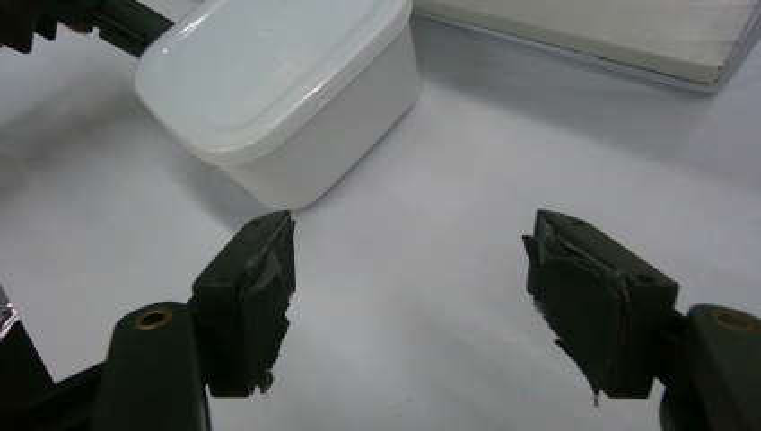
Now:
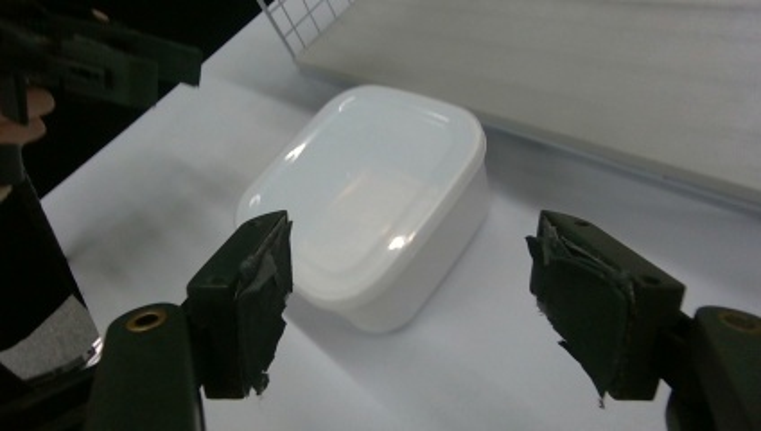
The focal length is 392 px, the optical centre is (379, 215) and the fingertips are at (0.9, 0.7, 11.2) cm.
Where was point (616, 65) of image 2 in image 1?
out of view
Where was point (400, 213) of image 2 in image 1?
[308, 68]
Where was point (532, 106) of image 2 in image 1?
out of view
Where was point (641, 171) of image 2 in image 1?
[571, 54]
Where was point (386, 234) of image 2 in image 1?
[290, 88]
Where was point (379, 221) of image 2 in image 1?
[283, 77]
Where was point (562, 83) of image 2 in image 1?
out of view
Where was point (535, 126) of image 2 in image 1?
[468, 9]
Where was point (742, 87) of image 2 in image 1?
out of view
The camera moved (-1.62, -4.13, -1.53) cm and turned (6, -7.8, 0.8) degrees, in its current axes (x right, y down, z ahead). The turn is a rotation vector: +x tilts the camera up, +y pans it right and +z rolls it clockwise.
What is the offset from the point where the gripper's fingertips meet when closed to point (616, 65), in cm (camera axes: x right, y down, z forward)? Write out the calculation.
In image 1: out of view, so can't triangulate
Depth ≈ 24.6 cm
Right of the camera ≈ 15.0 cm
Down from the camera ≈ -9.5 cm
From the fingertips = (right, down, depth) - fingertips = (15.0, -9.5, 24.6) - (0.9, 0.7, 11.2) = (14.1, -10.2, 13.4) cm
Between the fingers? no
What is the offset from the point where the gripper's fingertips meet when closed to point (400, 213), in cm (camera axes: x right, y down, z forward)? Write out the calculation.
In image 1: (308, 68)
Lens distortion: small
Corrected for the turn = (308, 68) rotated by (-6, 7.8, -0.8) degrees = (362, 116)
Parallax in y = 116 - 213 = -97 px
Pixels from centre = 116 - 215 = -99 px
Depth = (focal length * move down - pixels from centre * move ahead) / parallax = (392 * (-4.13) - (-99) * (-1.53)) / (-97) = (-1618.96 - 151.47) / (-97) = -1770.43 / (-97) = 18.3 cm
Right of the camera = (x - centre x) * depth / focal length = (400 - 379) * 18.3 / 392 = 1.0 cm
Down from the camera = (y - centre y) * depth / focal length = (213 - 215) * 18.3 / 392 = -0.1 cm
From the fingertips = (right, down, depth) - fingertips = (1.0, -0.1, 18.3) - (0.9, 0.7, 11.2) = (0.1, -0.8, 7.1) cm
Between the fingers? no
